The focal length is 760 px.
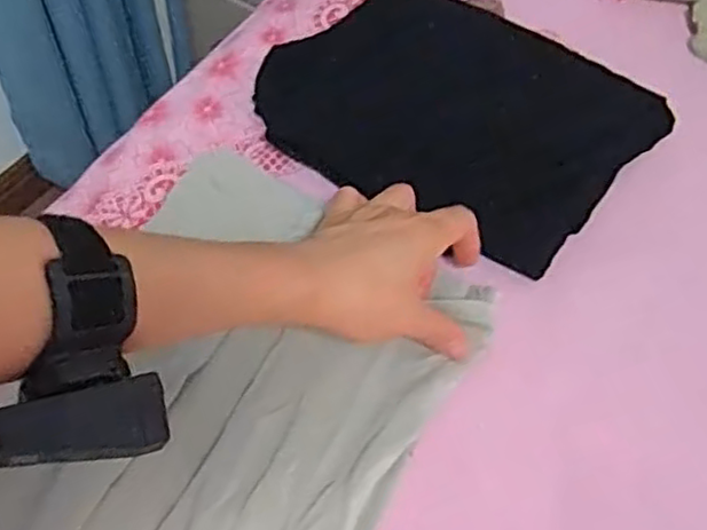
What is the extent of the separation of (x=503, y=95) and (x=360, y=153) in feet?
0.363

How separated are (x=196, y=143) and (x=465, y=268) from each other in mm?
226

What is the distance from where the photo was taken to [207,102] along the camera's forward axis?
0.599 meters

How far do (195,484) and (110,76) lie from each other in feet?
2.644

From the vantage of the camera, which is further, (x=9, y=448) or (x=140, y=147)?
(x=140, y=147)

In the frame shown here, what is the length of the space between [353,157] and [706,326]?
260 millimetres

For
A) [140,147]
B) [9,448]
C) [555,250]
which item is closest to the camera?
[9,448]

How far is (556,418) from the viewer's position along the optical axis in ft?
1.544

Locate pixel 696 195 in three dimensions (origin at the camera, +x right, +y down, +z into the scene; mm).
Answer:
(234, -48, 538)

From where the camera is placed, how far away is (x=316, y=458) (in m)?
0.433

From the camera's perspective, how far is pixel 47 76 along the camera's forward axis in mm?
1077

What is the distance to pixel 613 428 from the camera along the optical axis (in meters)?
0.469

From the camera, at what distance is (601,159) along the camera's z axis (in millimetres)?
542

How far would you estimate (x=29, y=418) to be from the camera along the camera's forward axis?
30.0 cm

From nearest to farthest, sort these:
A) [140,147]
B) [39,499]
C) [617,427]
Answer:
[39,499], [617,427], [140,147]

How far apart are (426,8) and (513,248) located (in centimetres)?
21.4

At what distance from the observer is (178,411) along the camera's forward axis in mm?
448

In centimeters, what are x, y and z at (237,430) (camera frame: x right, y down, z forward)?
(-6.8, 9.7, 44.4)

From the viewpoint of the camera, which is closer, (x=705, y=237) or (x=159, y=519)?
(x=159, y=519)

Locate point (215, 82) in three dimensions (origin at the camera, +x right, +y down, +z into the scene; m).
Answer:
(-0.112, -0.148, 0.613)

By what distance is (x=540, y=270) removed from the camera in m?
0.519

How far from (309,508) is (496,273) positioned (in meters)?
0.199

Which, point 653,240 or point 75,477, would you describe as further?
point 653,240
